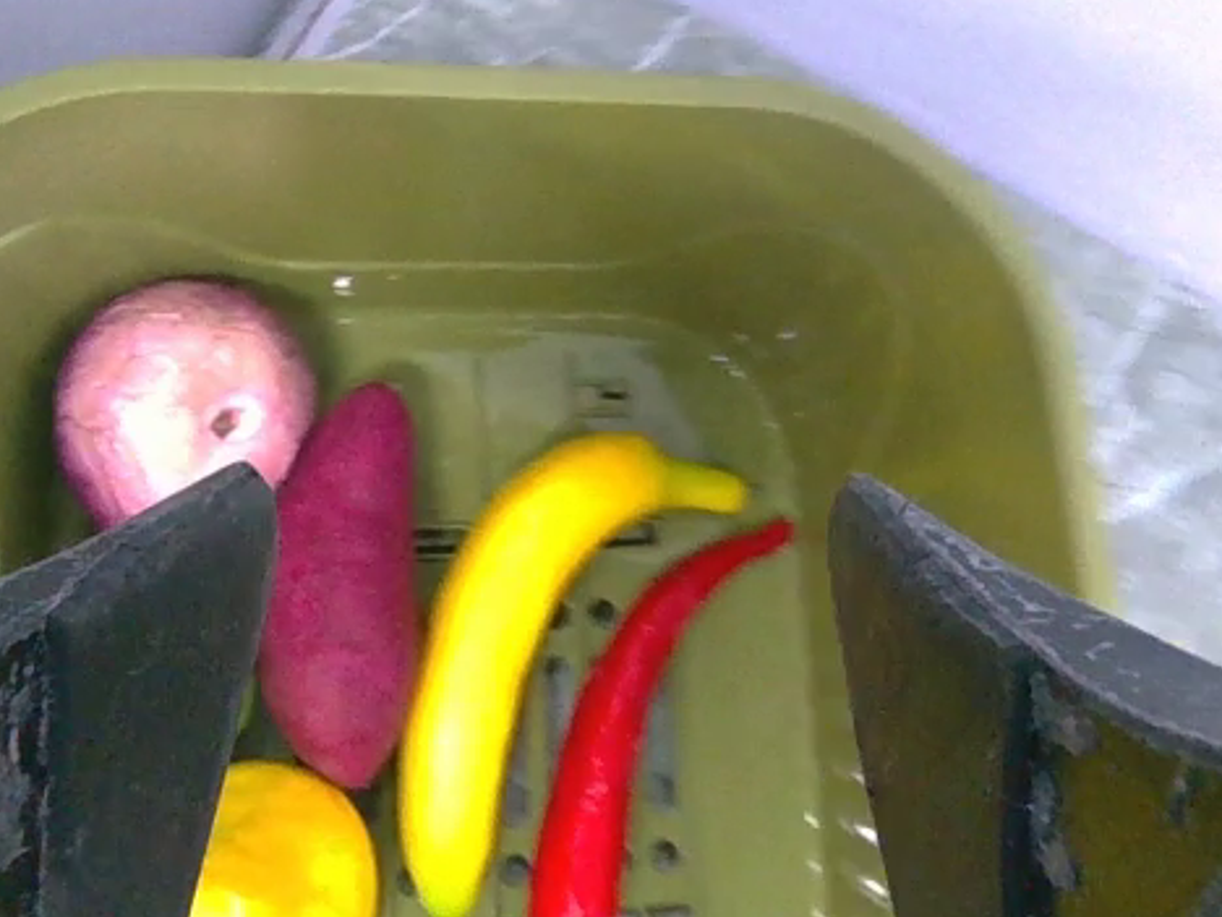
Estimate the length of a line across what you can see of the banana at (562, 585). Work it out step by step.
Real size: about 13.5 cm
Endpoints: (400, 825), (656, 447)
Apparent size = sqrt((656 - 400)^2 + (825 - 447)^2) = 457 px
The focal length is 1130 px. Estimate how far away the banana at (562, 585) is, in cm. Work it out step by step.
Depth = focal length * real size / apparent size = 1130 * 13.5 / 457 = 33.4 cm
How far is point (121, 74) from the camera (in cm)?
23.7
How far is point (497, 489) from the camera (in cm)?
37.7
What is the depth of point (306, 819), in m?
0.30
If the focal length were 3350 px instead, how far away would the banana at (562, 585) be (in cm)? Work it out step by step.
Depth = focal length * real size / apparent size = 3350 * 13.5 / 457 = 99.0 cm
